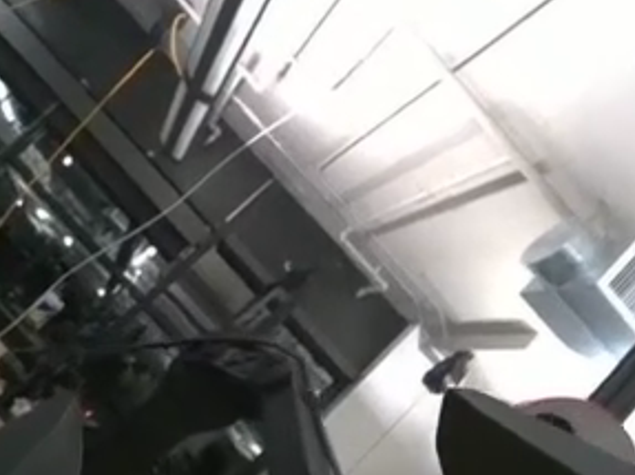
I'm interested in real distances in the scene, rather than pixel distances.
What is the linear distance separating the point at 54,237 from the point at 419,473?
8.742 feet

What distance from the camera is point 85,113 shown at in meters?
4.436

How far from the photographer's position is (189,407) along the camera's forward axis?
0.643 m

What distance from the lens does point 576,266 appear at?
285.5 cm

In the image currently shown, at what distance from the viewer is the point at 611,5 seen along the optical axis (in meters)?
2.392

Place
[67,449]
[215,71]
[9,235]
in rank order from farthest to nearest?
[9,235] > [215,71] > [67,449]

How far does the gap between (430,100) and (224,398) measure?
2.805 meters

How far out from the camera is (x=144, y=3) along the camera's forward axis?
464.3 cm

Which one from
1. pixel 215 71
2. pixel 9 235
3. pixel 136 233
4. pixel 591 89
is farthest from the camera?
pixel 136 233

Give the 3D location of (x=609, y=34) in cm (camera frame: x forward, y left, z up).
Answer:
(247.5, -89.6, 63.0)

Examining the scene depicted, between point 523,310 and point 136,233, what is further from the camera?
point 136,233

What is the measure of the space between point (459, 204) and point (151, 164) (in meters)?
1.942

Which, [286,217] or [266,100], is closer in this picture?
[266,100]

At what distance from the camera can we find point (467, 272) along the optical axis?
4102 mm

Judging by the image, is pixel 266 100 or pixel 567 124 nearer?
pixel 567 124

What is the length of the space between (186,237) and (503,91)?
89.03 inches

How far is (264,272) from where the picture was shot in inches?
183.52

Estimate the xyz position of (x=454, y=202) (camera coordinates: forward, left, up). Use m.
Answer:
(3.734, -0.657, 0.166)

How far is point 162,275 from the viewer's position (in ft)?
14.419

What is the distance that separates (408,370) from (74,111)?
268.9 centimetres

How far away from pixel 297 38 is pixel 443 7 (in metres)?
0.955

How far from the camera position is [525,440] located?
89mm

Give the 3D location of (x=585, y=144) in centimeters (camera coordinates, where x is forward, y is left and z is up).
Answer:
(287.4, -97.0, 33.5)
